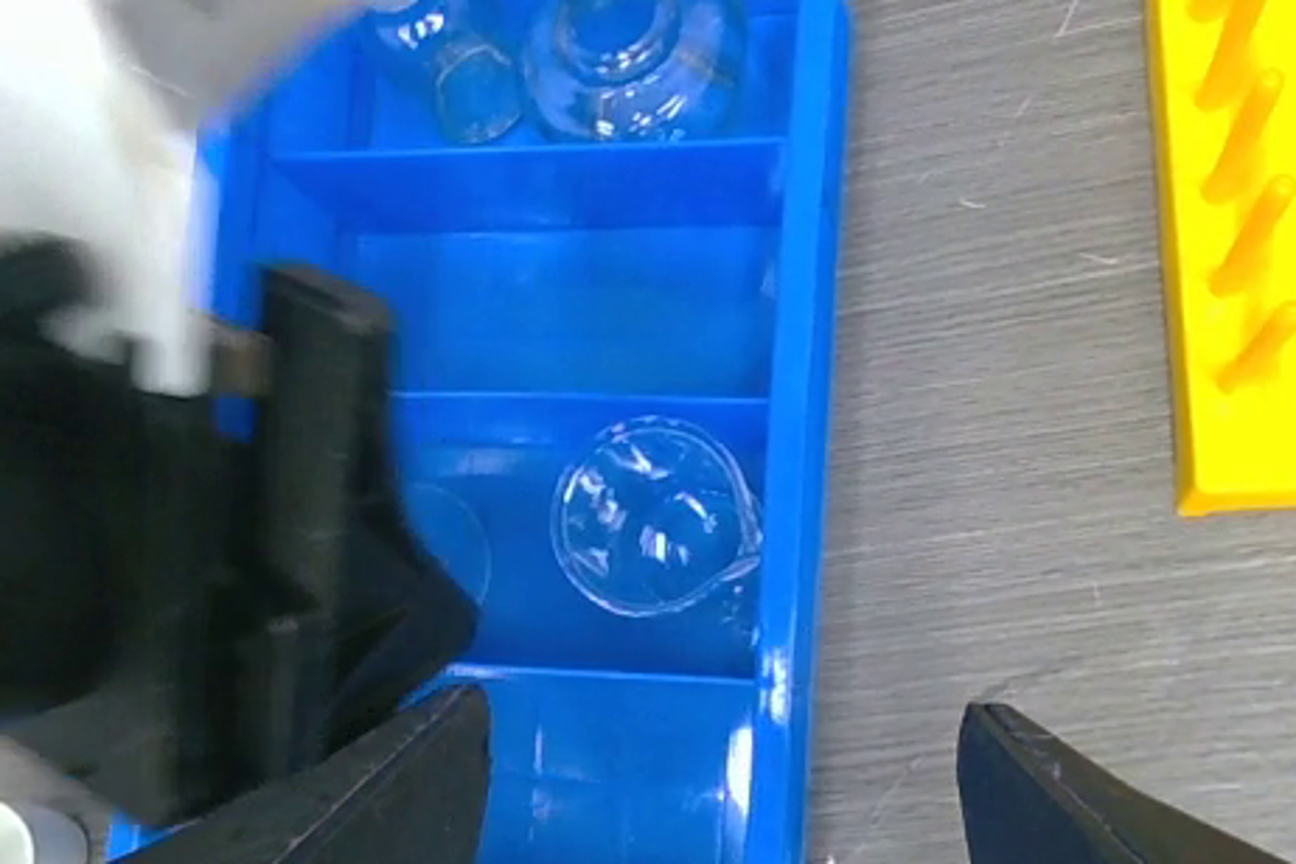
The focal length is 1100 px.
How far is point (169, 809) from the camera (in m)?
0.176
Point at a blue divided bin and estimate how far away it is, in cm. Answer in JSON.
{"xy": [576, 290], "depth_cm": 40.0}
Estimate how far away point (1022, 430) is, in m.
0.371
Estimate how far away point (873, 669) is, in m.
0.370
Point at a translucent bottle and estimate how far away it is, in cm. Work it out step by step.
Location: (638, 37)
Opposite edges: (534, 20), (742, 68)
Span in the image = √((742 − 534)² + (68 − 20)²) = 213 px
True span ≈ 6.8 cm
Depth = focal length × true span / span in the image = 1100 × 6.8 / 213 = 35.1 cm
